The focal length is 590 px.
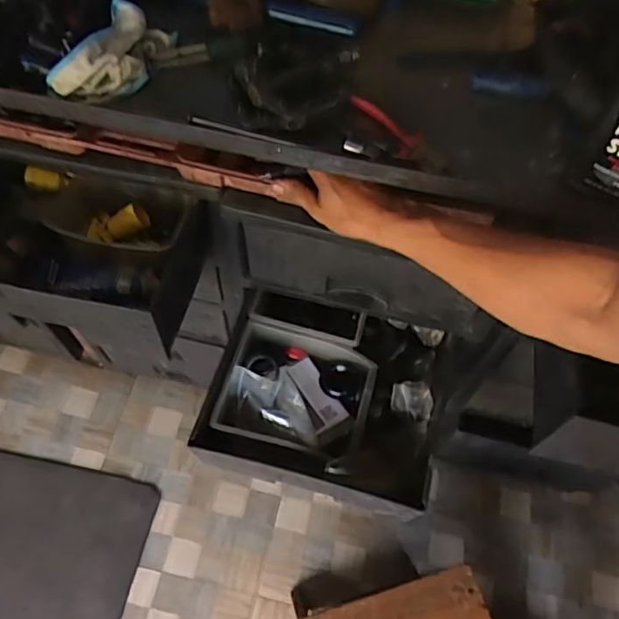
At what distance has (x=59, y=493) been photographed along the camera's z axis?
1.24m

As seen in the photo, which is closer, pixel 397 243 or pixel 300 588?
pixel 397 243

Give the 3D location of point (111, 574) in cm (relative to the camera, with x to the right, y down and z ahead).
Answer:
(-40.1, 53.4, 118.5)

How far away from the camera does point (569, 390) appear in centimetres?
66.5

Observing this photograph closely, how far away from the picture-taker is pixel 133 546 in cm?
121.6

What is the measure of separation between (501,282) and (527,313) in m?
0.03

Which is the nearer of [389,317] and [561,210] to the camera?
[561,210]

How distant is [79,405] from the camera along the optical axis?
1.37 metres

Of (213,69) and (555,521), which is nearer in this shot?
(213,69)

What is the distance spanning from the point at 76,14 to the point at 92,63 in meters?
0.10

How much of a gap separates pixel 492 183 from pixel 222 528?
945 mm

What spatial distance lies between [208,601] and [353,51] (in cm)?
104.1

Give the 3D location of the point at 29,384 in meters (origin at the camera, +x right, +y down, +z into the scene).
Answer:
(-0.661, 0.176, 1.386)

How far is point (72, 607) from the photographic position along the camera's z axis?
3.767ft

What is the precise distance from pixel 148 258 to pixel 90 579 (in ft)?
2.56

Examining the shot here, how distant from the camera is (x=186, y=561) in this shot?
3.945 feet

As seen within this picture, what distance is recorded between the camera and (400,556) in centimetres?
123.3

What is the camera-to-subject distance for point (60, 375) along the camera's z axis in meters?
1.40

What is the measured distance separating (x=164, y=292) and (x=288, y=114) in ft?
1.01

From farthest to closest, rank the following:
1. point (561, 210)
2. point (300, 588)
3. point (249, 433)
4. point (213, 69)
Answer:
1. point (300, 588)
2. point (249, 433)
3. point (213, 69)
4. point (561, 210)

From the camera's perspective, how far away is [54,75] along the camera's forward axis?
0.59 metres

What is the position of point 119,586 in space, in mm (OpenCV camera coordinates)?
(-381, 556, 1179)

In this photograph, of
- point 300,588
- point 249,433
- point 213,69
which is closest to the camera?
point 213,69
